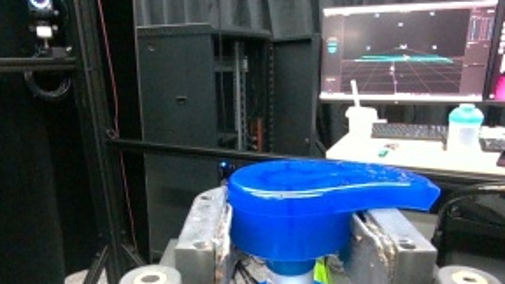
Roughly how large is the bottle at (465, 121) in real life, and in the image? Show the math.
Physical span ~ 13.0 cm
Edges: (463, 149), (467, 104)
Span in pixels = sqrt((467 - 463)**2 + (149 - 104)**2) = 45 px
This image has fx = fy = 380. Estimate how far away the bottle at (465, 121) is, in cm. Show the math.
Distance = focal length * physical span / span in pixels = 380 * 13.0 / 45 = 109.8 cm
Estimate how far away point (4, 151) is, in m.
1.241
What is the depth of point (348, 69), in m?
1.487
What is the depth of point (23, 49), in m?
1.227
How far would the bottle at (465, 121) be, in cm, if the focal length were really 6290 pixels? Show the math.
Distance = focal length * physical span / span in pixels = 6290 * 13.0 / 45 = 1817.1 cm
